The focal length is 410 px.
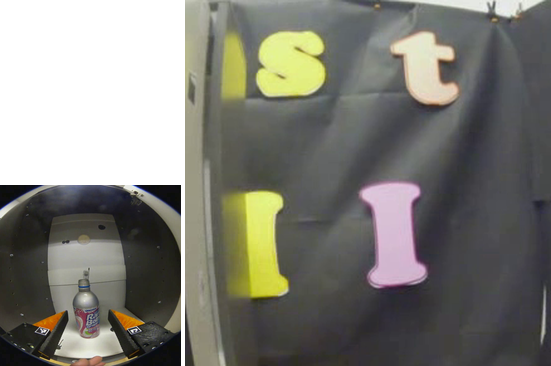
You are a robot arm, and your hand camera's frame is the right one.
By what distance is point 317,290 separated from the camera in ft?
3.475

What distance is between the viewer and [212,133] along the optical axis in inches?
20.31

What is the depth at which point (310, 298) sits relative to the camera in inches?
41.35

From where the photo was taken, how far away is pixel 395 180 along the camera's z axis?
3.840 ft

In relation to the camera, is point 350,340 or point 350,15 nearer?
point 350,340

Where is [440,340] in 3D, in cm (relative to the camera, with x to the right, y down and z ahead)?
(22.3, 51.3, 108.4)

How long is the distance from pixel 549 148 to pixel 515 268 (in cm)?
43.9

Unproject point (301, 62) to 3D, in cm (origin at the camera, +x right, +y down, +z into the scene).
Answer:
(-19.9, -44.1, 121.9)

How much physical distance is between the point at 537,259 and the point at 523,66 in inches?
29.61

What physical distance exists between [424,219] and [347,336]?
43.7cm

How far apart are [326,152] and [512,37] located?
86.3 centimetres

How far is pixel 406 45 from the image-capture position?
1.291 m

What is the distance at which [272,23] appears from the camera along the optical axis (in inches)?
48.60

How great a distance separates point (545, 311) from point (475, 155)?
60.5cm

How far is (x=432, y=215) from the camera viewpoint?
1.151 metres

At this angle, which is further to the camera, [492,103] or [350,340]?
[492,103]

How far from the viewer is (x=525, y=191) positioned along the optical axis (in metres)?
1.225

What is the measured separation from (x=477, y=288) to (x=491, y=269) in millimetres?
79

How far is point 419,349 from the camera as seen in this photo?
1.068 meters

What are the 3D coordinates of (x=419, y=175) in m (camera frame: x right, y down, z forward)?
(0.150, -0.028, 1.175)
